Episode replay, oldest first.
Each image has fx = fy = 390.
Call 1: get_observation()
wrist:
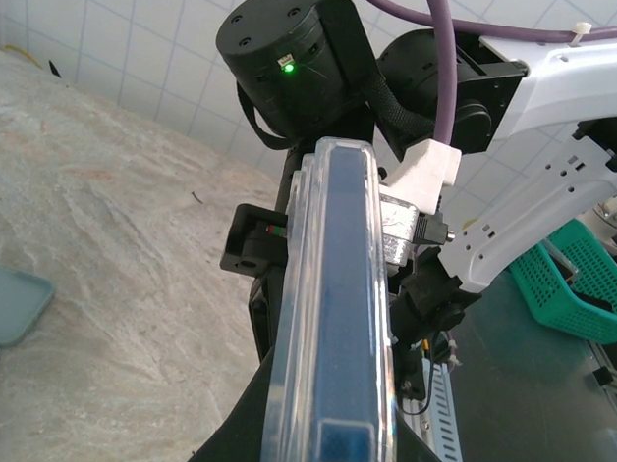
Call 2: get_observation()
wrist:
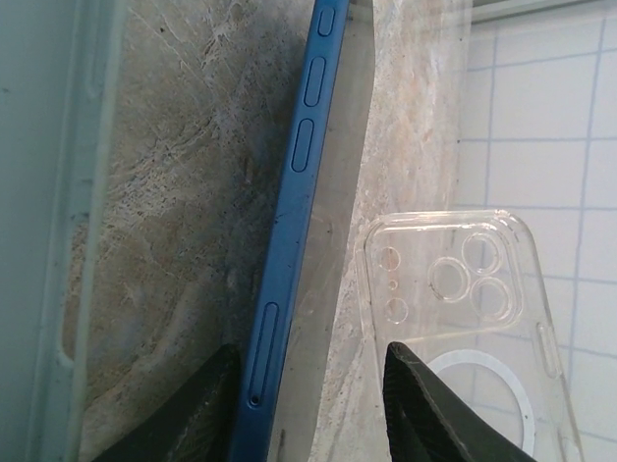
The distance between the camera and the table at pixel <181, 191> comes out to 8.6 cm.
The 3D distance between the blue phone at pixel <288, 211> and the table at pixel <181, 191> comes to 2.4 cm.
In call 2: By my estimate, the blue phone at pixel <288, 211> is 8.4 cm from the camera.
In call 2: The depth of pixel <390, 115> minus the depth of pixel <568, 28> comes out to -20.8 cm.
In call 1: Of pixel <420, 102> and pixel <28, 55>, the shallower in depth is pixel <420, 102>.
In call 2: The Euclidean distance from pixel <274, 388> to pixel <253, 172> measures 5.7 cm.
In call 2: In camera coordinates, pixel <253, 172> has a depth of 10.7 cm.
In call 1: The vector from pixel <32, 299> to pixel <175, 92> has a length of 45.3 cm.
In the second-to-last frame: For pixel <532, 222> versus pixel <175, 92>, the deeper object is pixel <175, 92>.
